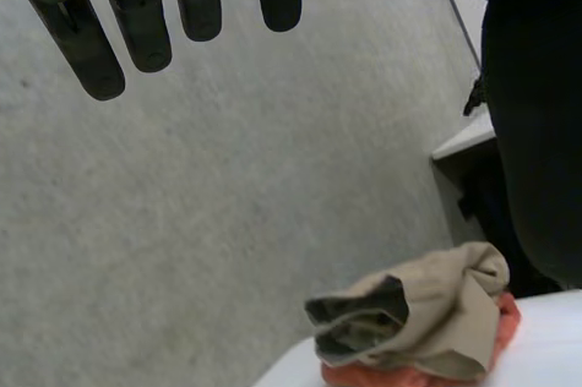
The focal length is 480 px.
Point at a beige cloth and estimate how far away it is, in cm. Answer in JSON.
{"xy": [424, 314], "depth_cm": 50.6}
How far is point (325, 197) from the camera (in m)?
1.176
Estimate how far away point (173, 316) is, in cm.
76.8
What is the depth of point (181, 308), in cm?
78.5
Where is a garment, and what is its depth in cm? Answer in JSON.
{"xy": [406, 382], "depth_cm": 53.9}
